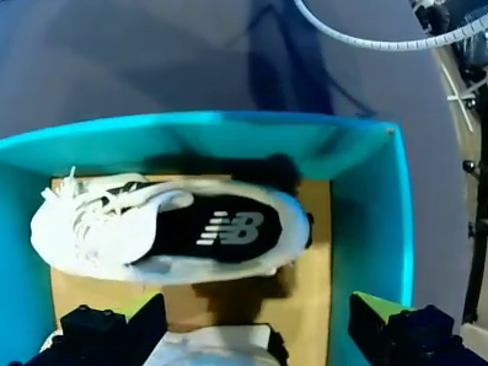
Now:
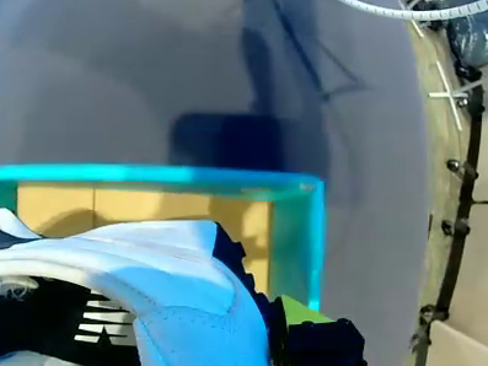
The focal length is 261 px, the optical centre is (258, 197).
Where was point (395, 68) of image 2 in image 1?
[417, 62]
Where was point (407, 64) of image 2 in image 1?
[427, 58]
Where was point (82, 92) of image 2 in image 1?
[126, 85]
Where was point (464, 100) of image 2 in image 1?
[472, 101]
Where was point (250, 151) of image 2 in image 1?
hidden
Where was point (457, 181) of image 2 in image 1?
[474, 182]
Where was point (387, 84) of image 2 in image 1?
[414, 76]
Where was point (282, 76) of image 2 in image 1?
[323, 69]
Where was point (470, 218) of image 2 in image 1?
out of view
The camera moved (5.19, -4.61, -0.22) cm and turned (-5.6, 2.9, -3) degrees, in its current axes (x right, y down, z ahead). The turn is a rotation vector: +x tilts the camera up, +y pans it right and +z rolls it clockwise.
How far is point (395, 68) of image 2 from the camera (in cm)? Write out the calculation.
In image 1: (417, 62)
Lens distortion: too large to triangulate
Depth: about 32.3 cm
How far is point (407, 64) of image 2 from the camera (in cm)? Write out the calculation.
In image 1: (427, 58)
Lens distortion: too large to triangulate
Depth: about 32.7 cm
